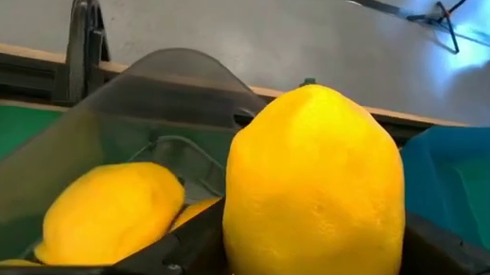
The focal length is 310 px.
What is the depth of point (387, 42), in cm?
167.7
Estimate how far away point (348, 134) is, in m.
0.075
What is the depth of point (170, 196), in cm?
15.8
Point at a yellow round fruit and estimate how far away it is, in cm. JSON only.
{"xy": [315, 211], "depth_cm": 7.2}
